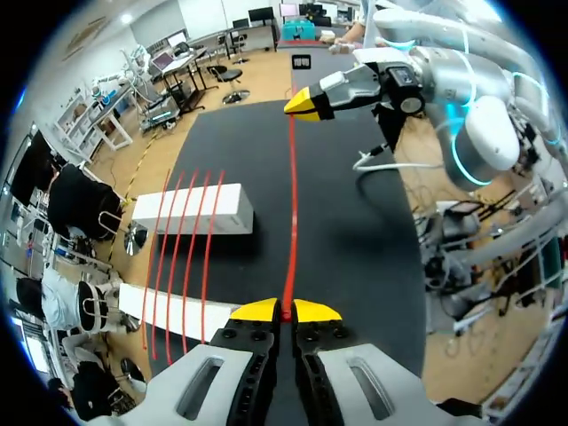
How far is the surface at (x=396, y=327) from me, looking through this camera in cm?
Around 30.6 cm.
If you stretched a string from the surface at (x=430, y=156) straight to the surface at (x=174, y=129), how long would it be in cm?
The distance is about 302.7 cm.
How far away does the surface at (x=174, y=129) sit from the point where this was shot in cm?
Approximately 189.8 cm.
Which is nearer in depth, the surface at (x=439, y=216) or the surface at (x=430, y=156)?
Going with the surface at (x=439, y=216).
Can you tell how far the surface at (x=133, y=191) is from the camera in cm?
Somewhere near 155.2 cm.
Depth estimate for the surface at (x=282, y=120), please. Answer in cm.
Approximately 56.5 cm.
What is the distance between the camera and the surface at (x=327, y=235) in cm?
I'd say 40.0 cm.
